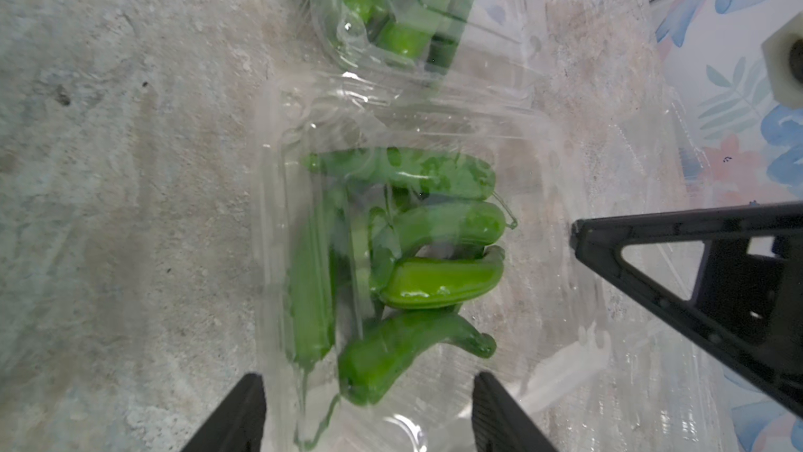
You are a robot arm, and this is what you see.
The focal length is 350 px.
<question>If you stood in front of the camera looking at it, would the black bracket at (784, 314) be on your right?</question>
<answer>no</answer>
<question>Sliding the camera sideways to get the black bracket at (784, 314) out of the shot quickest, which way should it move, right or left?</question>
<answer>left</answer>
